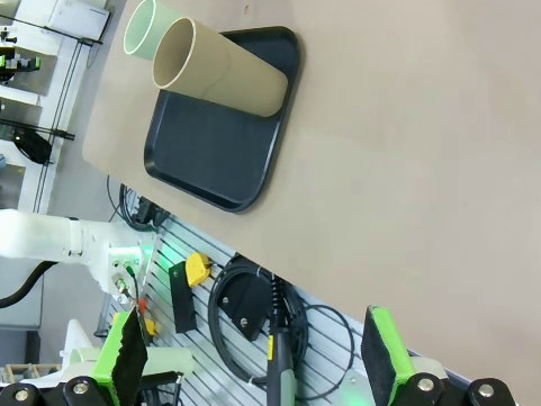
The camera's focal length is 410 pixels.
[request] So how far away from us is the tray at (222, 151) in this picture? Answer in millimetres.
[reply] I'd say 588 millimetres.
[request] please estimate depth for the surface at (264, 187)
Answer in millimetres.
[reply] 518 millimetres or so.
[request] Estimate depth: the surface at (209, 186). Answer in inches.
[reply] Depth: 24 inches.
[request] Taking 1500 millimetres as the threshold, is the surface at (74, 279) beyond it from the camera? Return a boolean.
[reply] true
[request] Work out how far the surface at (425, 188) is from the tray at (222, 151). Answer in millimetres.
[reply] Best guess: 316 millimetres.
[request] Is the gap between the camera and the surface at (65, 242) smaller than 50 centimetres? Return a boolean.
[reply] false
